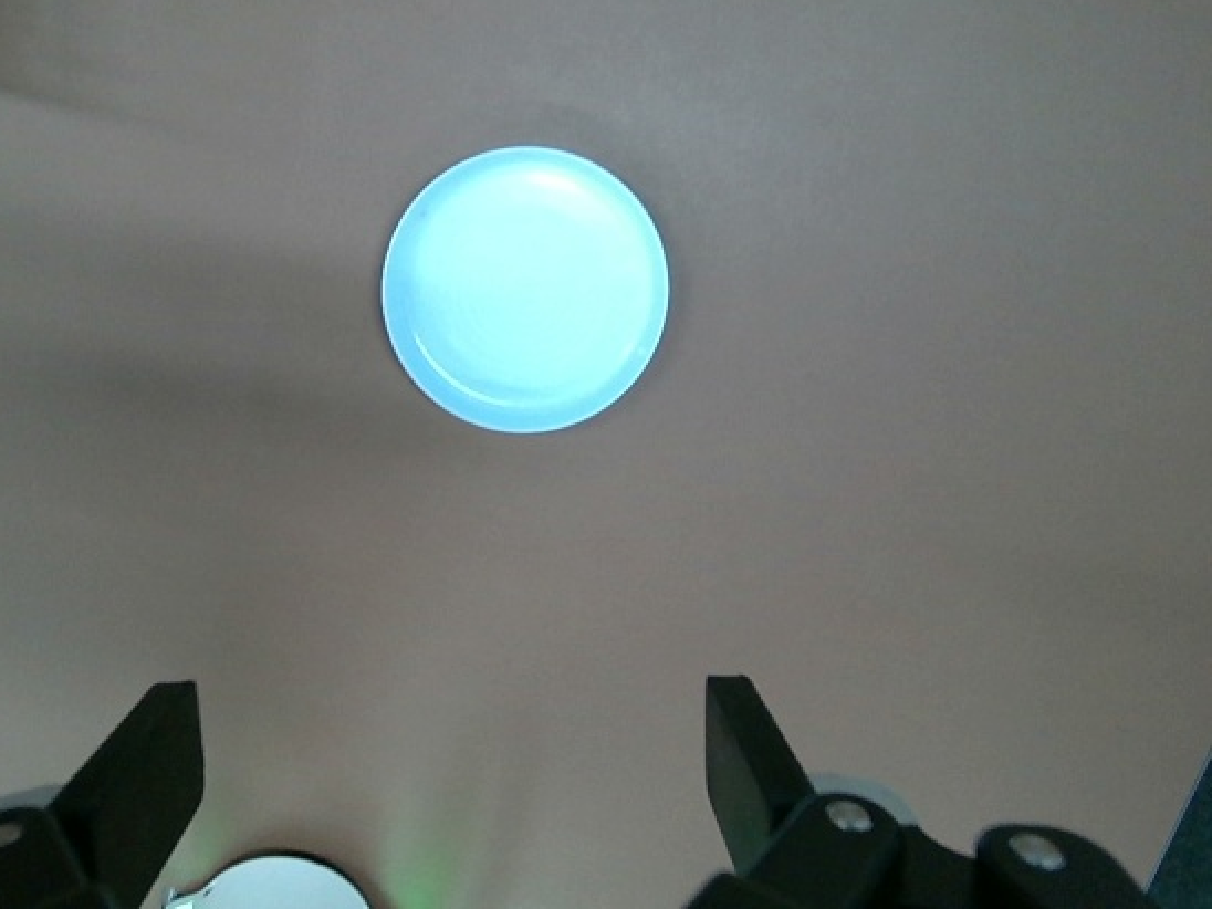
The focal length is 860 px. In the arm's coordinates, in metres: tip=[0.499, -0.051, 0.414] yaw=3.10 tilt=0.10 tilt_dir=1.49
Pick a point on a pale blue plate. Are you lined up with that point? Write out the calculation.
Pale blue plate: pixel (527, 290)
Going straight down, the gripper lands at: (489, 336)
Error right in the image ~ 0.025 m
Error up in the image ~ 0.030 m
Image right, in the arm's axes = (cos(yaw), sin(yaw)) = (cos(3.10), sin(3.10)) = (-0.999, 0.042)
Image up, in the arm's axes = (-sin(yaw), cos(yaw)) = (-0.042, -0.999)
Move = error right * image right + error up * image up = 0.025 * (-0.999, 0.042) + 0.030 * (-0.042, -0.999) = (-0.026, -0.029) m
New position = tip + move = (0.499, -0.051) + (-0.026, -0.029) = (0.473, -0.080) m
Length of the move = sqrt((-0.026)**2 + (-0.029)**2) = 0.039 m
Lined up (within 0.02 m)? 0.039 >= 0.02, so no
